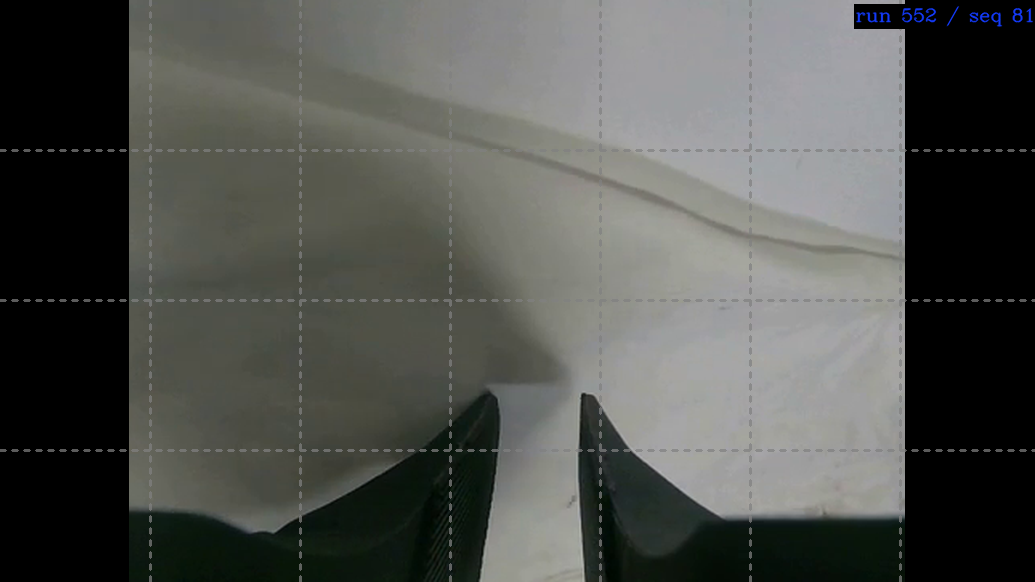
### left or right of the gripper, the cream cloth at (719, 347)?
right

